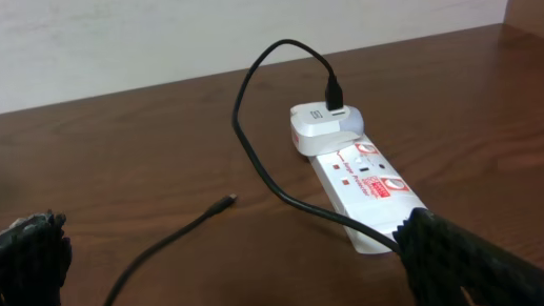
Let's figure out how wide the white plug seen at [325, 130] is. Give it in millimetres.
That'd be about 69 mm.
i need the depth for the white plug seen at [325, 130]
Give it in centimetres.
Approximately 33.0 cm.
